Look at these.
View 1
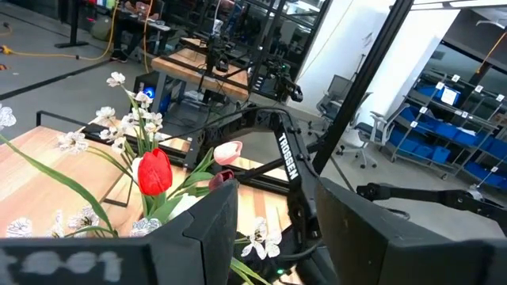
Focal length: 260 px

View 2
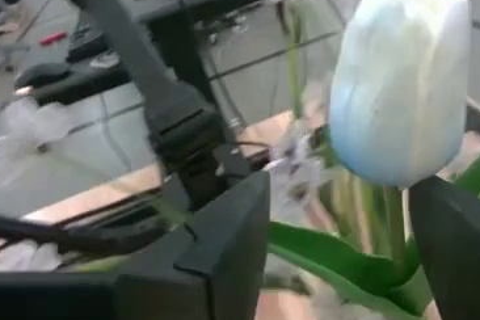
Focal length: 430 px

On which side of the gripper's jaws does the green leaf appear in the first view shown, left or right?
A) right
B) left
B) left
